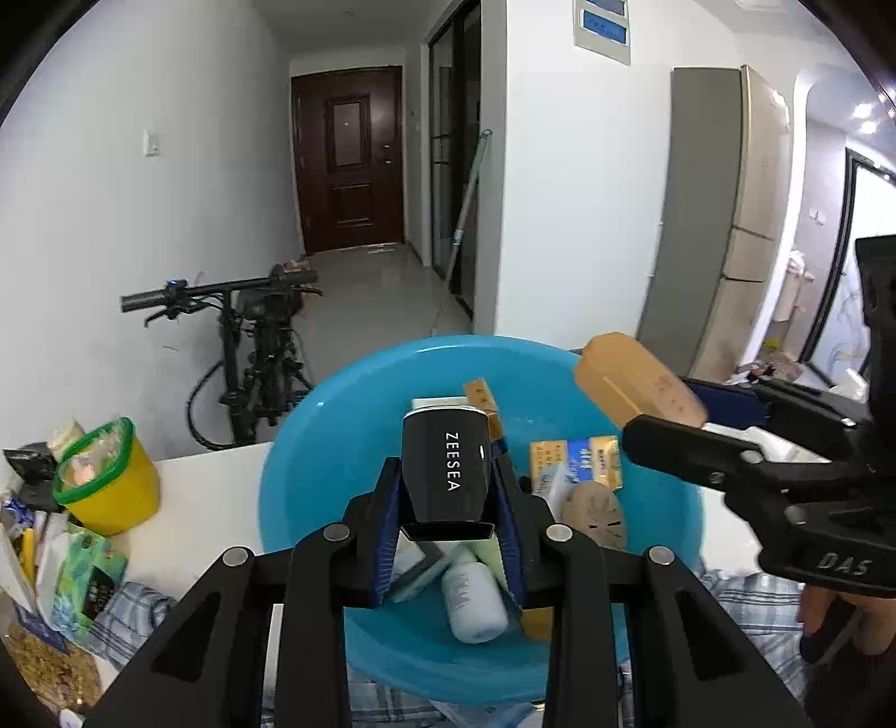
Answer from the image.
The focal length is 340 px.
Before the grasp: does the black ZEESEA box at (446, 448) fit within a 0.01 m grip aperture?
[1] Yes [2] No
[2] No
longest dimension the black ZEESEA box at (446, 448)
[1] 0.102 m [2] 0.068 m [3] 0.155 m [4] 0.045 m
[4] 0.045 m
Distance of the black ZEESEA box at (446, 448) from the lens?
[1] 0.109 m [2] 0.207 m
[1] 0.109 m
